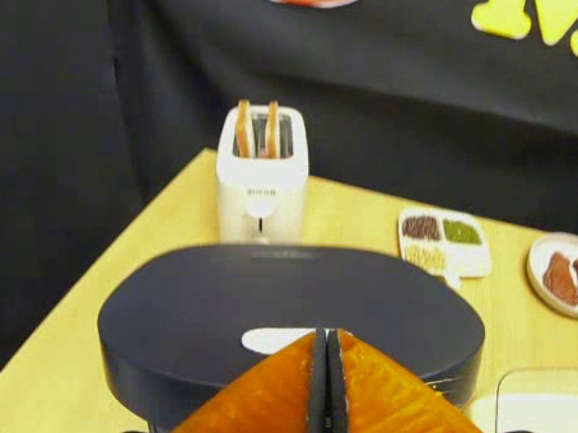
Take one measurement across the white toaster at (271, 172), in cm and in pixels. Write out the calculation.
Actual size ≈ 11.3 cm
Edges: (215, 172), (308, 172)
Size in pixels = 308 − 215 = 93 px
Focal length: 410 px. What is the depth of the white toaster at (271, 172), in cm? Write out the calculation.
Depth = focal length × actual size ÷ size in pixels = 410 × 11.3 ÷ 93 = 49.8 cm
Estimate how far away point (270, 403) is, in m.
0.095
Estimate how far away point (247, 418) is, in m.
0.086
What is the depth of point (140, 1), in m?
0.686
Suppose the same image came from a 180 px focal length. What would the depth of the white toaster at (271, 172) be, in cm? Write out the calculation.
Depth = focal length × actual size ÷ size in pixels = 180 × 11.3 ÷ 93 = 21.9 cm
